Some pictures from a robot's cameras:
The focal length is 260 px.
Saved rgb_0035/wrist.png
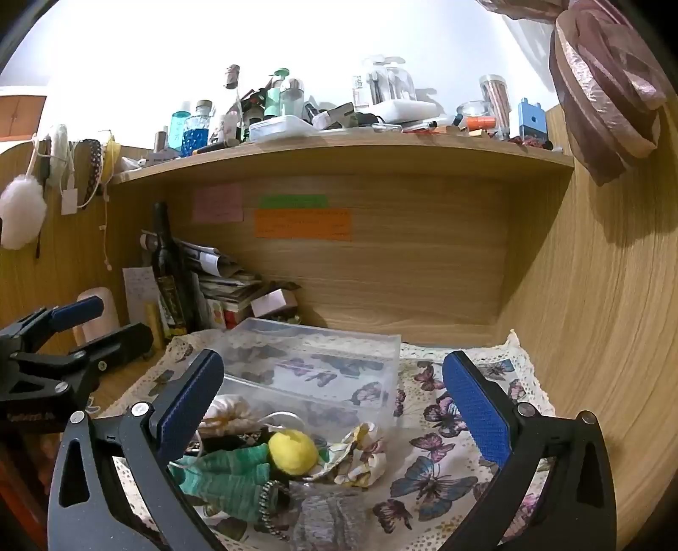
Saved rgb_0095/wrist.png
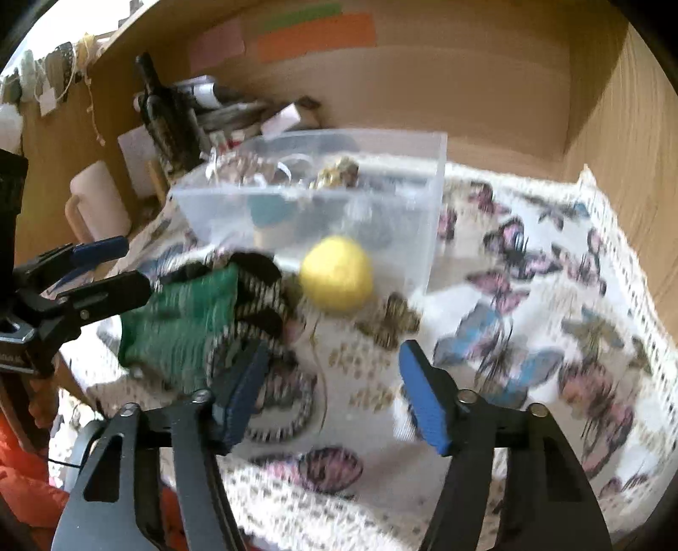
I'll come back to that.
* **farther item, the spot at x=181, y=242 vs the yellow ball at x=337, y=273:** spot at x=181, y=242
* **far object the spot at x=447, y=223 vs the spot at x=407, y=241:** spot at x=447, y=223
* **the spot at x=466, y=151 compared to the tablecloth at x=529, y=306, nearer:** tablecloth at x=529, y=306
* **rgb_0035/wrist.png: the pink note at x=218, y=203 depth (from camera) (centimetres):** 54.2
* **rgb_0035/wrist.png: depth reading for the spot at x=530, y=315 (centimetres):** 33.1
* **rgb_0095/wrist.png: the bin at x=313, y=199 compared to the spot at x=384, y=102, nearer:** bin at x=313, y=199
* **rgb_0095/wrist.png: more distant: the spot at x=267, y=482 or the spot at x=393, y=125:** spot at x=393, y=125
